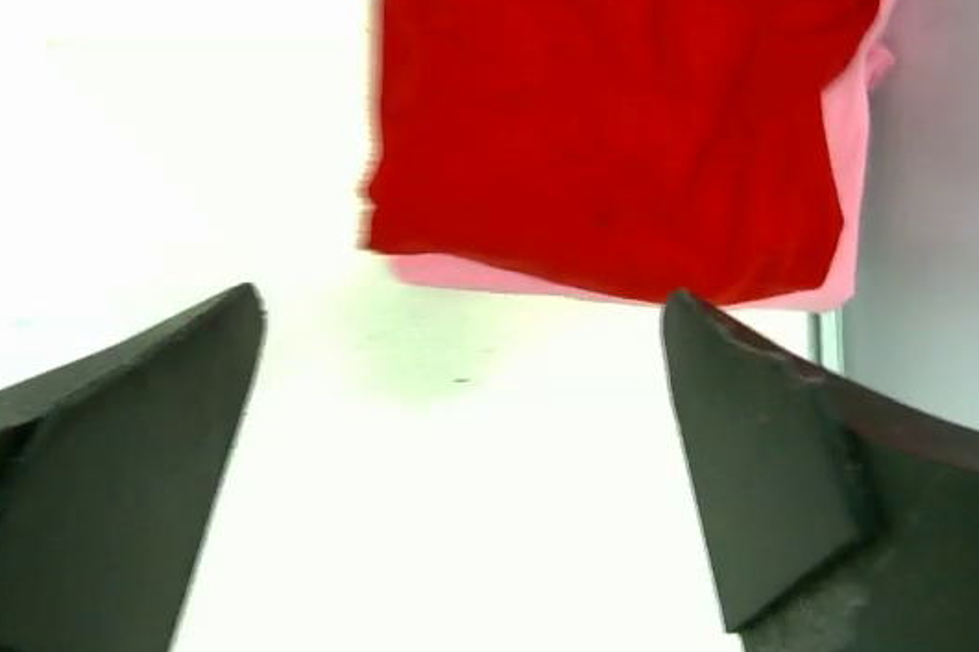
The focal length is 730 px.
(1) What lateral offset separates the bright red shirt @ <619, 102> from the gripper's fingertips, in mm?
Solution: right by 68
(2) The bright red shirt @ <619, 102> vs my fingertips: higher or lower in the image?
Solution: higher
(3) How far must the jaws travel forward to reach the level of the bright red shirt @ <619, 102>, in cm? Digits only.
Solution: 18.9
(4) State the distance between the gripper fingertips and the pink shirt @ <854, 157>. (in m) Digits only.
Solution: 0.287
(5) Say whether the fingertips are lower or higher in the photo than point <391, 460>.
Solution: higher
